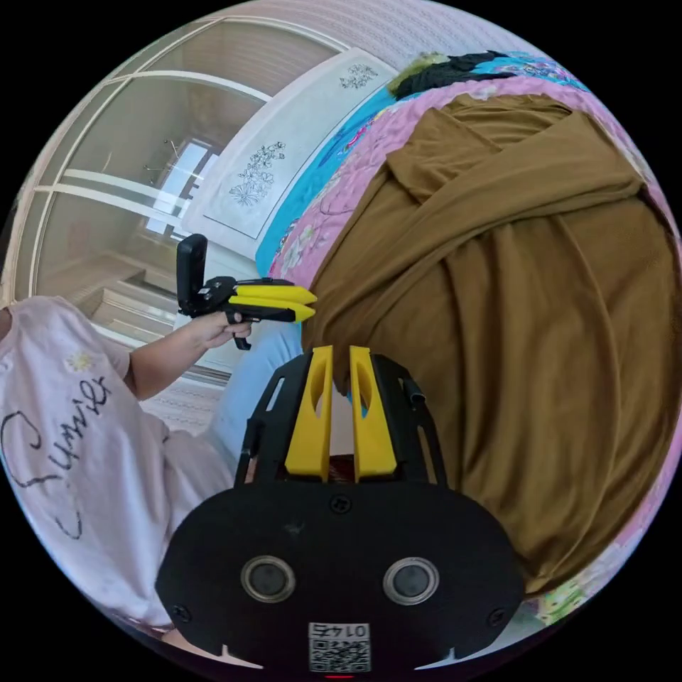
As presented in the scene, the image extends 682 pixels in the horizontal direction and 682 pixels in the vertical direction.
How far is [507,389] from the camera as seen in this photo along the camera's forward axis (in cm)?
9.6

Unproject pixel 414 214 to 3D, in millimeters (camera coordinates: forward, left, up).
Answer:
(178, -78, 143)

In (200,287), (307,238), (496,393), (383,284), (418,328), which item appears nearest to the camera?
(496,393)

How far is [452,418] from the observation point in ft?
0.407

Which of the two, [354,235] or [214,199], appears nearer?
[354,235]

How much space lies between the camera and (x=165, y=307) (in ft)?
5.890

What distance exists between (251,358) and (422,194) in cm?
42.4

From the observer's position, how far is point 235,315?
254 millimetres

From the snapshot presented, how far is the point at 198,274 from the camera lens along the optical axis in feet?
0.754

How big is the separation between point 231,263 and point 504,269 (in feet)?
4.147

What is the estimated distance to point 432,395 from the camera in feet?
0.459

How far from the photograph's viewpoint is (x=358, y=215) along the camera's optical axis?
0.269 metres

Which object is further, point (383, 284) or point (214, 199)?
point (214, 199)

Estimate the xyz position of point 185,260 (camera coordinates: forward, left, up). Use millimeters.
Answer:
(194, 198, 110)

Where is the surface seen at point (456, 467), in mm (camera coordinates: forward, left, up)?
(113, -82, -86)

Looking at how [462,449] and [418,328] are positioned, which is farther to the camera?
[418,328]

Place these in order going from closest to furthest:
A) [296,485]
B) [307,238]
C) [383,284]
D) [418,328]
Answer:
[296,485] → [418,328] → [383,284] → [307,238]

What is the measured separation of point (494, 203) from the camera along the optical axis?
116 millimetres

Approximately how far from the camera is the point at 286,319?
0.851 feet

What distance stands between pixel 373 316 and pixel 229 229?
3.416 ft

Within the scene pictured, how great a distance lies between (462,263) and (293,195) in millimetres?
992

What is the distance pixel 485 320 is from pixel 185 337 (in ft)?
1.270

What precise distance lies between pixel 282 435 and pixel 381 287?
0.179 meters
